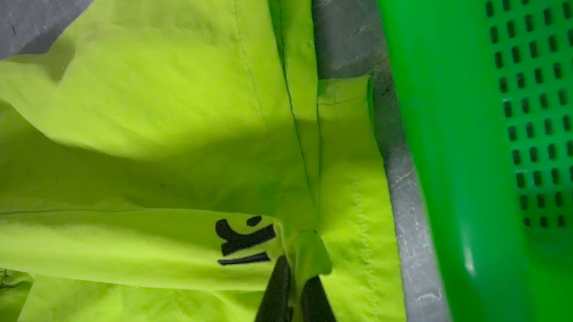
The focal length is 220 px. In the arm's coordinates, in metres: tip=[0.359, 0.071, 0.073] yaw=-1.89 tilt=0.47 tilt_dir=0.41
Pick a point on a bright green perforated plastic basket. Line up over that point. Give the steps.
Bright green perforated plastic basket: at (504, 19)
Where the gripper would land: (319, 213)
Gap right in the image ≈ 0.088 m
Gap up in the image ≈ 0.103 m
Image right, in the arm's axes = (cos(yaw), sin(yaw)) = (cos(-1.89), sin(-1.89)) = (-0.314, -0.949)
Image up, in the arm's axes = (-sin(yaw), cos(yaw)) = (0.949, -0.314)
Move = gap right × image right + gap up × image up = 0.088 × (-0.314, -0.949) + 0.103 × (0.949, -0.314) = (0.070, -0.116) m
New position = tip + move = (0.359, 0.071) + (0.070, -0.116) = (0.429, -0.045) m
Distance to move = √(0.070² + (-0.116)²) = 0.135 m
Lined up before moving (within 0.02 m)? 0.135 ≥ 0.02, so no
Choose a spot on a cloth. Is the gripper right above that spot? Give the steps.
Cloth: at (183, 160)
Where the gripper would land: (319, 213)
Gap right in the image ≈ -0.089 m
Gap up in the image ≈ 0.031 m
Image right, in the arm's axes = (cos(yaw), sin(yaw)) = (cos(-1.89), sin(-1.89)) = (-0.314, -0.949)
Image up, in the arm's axes = (-sin(yaw), cos(yaw)) = (0.949, -0.314)
Move = gap right × image right + gap up × image up = -0.089 × (-0.314, -0.949) + 0.031 × (0.949, -0.314) = (0.057, 0.075) m
New position = tip + move = (0.359, 0.071) + (0.057, 0.075) = (0.416, 0.146) m
Distance to move = √(0.057² + 0.075²) = 0.094 m
Lined up (within 0.02 m)? 0.094 ≥ 0.02, so no
